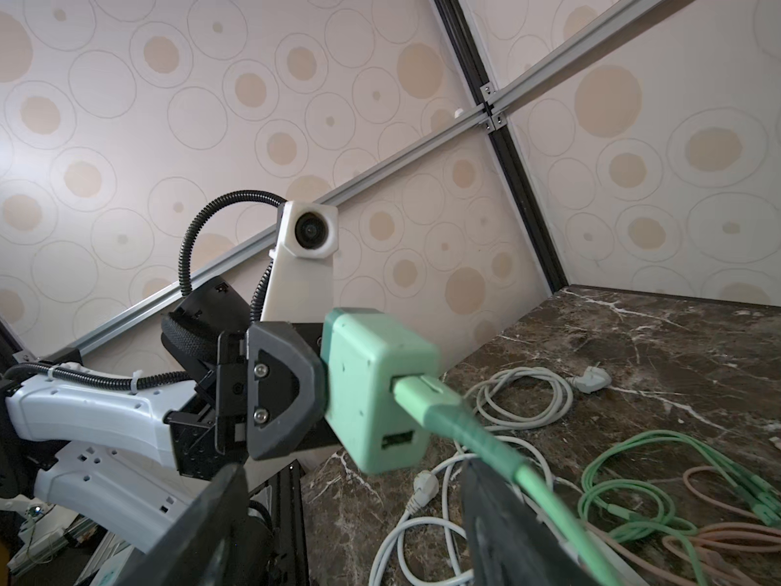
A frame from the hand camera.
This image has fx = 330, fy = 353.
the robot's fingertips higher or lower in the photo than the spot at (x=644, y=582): higher
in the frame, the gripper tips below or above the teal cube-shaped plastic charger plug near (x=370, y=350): below
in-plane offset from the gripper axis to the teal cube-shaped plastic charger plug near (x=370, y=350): right 6 mm; up 28 mm
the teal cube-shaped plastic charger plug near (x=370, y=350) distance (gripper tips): 34 mm
